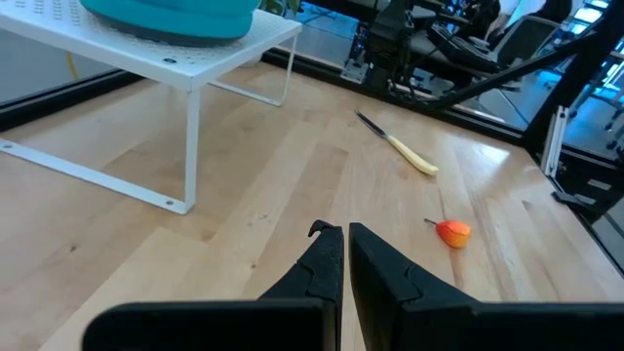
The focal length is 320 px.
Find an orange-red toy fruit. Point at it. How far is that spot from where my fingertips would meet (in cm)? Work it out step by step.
Where the fingertips would meet: at (343, 233), depth ≈ 11.0 cm
Orange-red toy fruit: at (453, 230), depth ≈ 35.4 cm
Ahead = object depth - fingertip depth = 35.4 - 11.0 = 24.4 cm
Right of the fingertips ≈ 14.7 cm
Down from the fingertips ≈ 3.9 cm
Distance = √(ahead² + right² + down²) = √(24.4² + 14.7² + 3.9²) = 28.8 cm
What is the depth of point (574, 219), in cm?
48.7
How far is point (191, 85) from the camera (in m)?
0.223
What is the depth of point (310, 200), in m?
0.363
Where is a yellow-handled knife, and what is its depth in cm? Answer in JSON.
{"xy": [423, 166], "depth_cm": 48.0}
